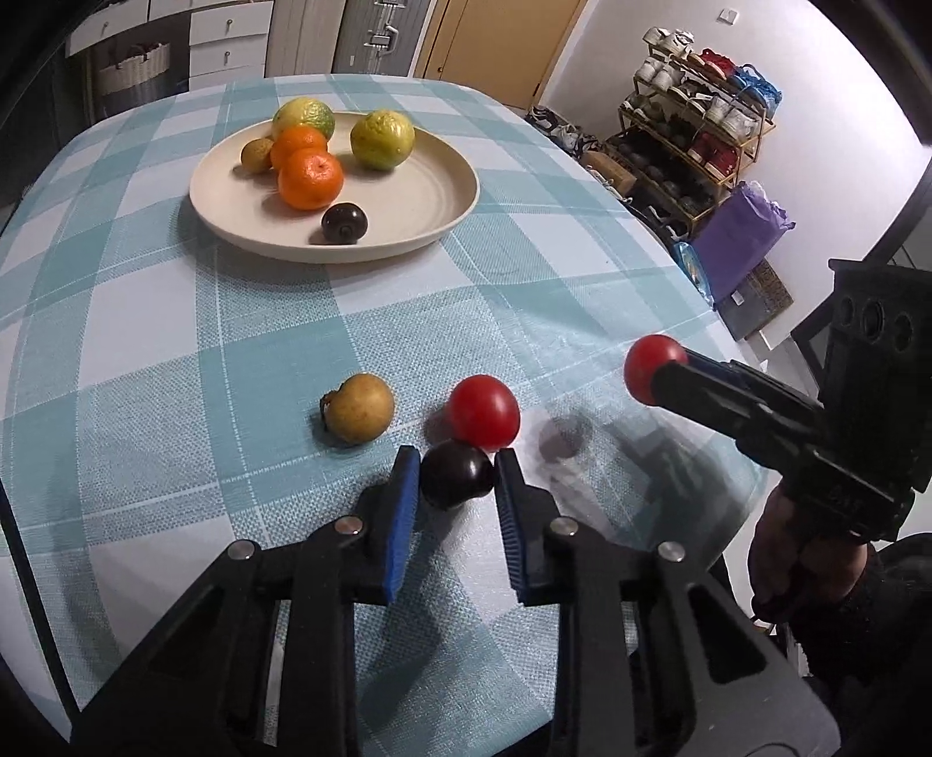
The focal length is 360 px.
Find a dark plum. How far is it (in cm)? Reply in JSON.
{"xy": [456, 473], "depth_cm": 11.7}
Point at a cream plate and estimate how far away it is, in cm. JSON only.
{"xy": [442, 193], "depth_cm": 24.4}
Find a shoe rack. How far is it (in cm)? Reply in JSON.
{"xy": [692, 117], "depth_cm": 108.9}
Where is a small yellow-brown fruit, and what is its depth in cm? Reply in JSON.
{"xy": [358, 407], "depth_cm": 12.4}
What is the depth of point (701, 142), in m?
1.055
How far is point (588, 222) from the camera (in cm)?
30.6
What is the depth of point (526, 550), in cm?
7.5
